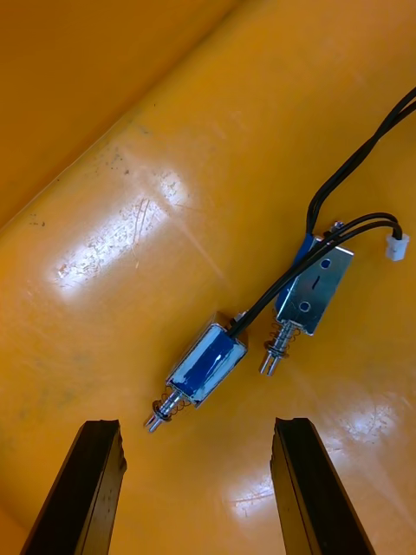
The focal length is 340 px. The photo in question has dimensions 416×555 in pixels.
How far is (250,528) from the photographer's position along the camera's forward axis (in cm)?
14.4

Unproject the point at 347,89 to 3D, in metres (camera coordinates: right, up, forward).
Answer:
(0.047, 0.057, 0.108)

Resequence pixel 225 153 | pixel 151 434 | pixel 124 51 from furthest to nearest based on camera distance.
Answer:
1. pixel 151 434
2. pixel 225 153
3. pixel 124 51

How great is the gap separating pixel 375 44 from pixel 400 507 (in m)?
0.169

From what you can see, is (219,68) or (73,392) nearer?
(219,68)

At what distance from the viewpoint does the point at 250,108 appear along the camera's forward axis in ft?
0.369

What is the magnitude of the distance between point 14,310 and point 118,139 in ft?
0.260

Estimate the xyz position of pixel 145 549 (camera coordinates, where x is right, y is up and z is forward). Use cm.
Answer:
(-2.5, -12.6, 15.2)

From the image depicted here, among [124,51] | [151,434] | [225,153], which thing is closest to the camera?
[124,51]

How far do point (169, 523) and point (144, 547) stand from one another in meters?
0.019

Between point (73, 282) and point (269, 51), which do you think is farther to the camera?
point (73, 282)

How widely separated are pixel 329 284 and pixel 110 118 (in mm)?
91

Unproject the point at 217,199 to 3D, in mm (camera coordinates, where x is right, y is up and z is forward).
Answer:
(6, 24, 119)

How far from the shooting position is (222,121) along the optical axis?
114 mm

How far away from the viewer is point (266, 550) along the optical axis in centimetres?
14.5

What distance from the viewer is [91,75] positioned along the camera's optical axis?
9.3 cm

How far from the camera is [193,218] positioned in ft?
0.398

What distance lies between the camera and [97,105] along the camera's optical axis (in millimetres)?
105

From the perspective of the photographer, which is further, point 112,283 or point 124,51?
point 112,283

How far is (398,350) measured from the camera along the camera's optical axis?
0.401 ft

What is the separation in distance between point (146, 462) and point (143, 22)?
15.6cm

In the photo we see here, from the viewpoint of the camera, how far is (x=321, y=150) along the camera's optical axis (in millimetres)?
112

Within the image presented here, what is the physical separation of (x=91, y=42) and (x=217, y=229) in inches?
2.58
